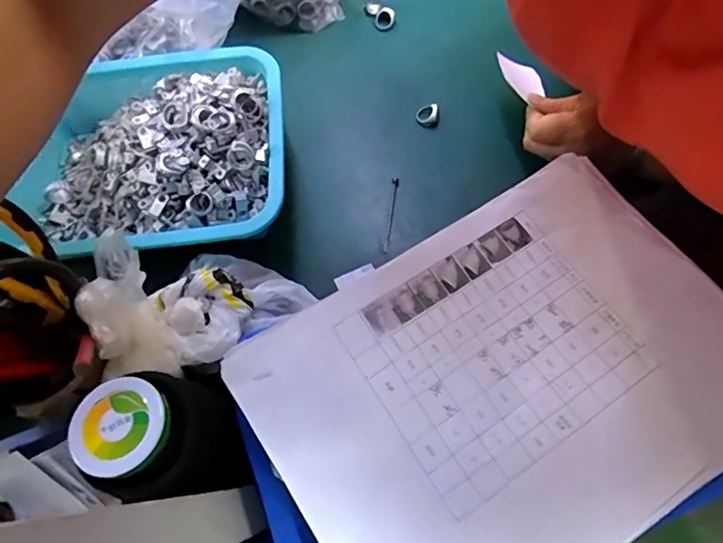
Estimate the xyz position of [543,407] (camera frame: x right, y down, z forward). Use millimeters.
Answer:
(114, 86, 317)

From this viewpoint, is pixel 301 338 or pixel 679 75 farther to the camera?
pixel 301 338

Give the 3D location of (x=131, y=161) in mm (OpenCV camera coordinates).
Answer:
(-203, -97, 445)

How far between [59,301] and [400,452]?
0.26m

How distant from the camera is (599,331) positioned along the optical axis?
33.3 cm

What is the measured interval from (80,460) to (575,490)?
27.2cm

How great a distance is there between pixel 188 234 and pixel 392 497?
253 mm

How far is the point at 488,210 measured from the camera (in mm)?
365

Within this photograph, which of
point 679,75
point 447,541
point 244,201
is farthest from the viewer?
point 244,201

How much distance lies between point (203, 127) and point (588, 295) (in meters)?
0.33

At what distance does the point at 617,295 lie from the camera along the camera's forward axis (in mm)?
344

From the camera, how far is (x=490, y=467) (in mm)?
303

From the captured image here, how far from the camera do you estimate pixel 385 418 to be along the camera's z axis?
308mm

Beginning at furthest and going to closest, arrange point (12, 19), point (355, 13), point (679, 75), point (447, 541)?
point (355, 13)
point (447, 541)
point (679, 75)
point (12, 19)

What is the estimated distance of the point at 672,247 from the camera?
35.5 cm

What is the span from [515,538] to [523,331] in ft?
0.40

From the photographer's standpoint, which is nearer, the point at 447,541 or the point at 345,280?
the point at 447,541

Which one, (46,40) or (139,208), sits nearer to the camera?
(46,40)

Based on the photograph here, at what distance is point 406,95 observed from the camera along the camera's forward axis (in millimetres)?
531

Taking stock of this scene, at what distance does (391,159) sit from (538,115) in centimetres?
14.0

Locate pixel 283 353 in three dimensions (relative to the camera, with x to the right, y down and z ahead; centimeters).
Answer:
(-4.9, 5.1, 31.3)

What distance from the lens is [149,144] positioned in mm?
436

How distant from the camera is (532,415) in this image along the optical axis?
31.5 cm
